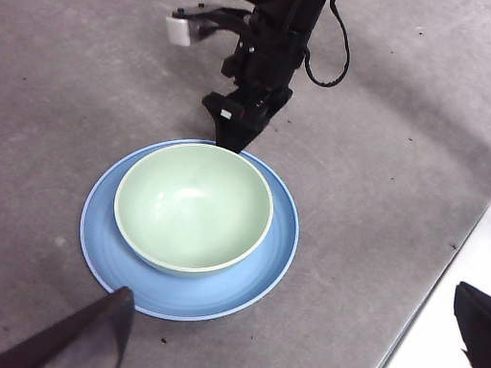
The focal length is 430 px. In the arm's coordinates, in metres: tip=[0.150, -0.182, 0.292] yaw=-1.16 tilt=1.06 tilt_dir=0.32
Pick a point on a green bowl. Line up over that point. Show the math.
Green bowl: at (194, 205)
Where the gripper would land: below the image
Gap right in the image ≈ -0.066 m
Gap up in the image ≈ 0.220 m
Image right, in the arm's axes = (cos(yaw), sin(yaw)) = (cos(-1.16), sin(-1.16)) = (0.399, -0.917)
Image up, in the arm's axes = (-sin(yaw), cos(yaw)) = (0.917, 0.399)
Move = gap right × image right + gap up × image up = -0.066 × (0.399, -0.917) + 0.220 × (0.917, 0.399) = (0.175, 0.148) m
New position = tip + move = (0.150, -0.182) + (0.175, 0.148) = (0.325, -0.034) m
Length of the move = √(0.175² + 0.148²) = 0.229 m
Lined up before the move (within 0.02 m)? 0.229 ≥ 0.02, so no
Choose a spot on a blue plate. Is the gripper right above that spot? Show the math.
Blue plate: at (219, 294)
Where the gripper would land: below the image
Gap right in the image ≈ -0.029 m
Gap up in the image ≈ 0.125 m
Image right, in the arm's axes = (cos(yaw), sin(yaw)) = (cos(-1.16), sin(-1.16)) = (0.399, -0.917)
Image up, in the arm's axes = (-sin(yaw), cos(yaw)) = (0.917, 0.399)
Move = gap right × image right + gap up × image up = -0.029 × (0.399, -0.917) + 0.125 × (0.917, 0.399) = (0.103, 0.076) m
New position = tip + move = (0.150, -0.182) + (0.103, 0.076) = (0.253, -0.106) m
Length of the move = √(0.103² + 0.076²) = 0.128 m
Lined up (within 0.02 m)? 0.128 ≥ 0.02, so no
